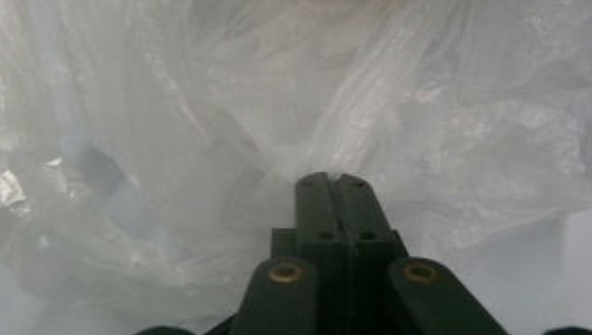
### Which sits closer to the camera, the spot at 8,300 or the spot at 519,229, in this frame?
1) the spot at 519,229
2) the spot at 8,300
2

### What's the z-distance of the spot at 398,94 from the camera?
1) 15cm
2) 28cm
1

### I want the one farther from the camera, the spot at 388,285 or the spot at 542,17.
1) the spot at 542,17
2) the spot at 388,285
1

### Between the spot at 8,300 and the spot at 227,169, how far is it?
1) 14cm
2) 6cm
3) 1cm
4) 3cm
2

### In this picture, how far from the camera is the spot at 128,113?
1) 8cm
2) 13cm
2

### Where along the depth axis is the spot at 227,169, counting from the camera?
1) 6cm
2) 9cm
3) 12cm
3

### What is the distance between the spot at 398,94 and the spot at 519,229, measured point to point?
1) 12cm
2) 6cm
2

